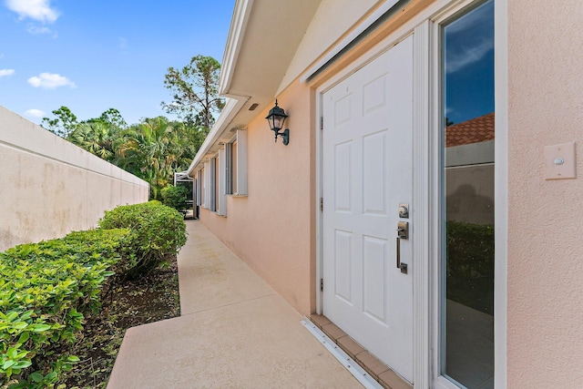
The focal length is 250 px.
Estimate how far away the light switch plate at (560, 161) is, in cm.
96.8
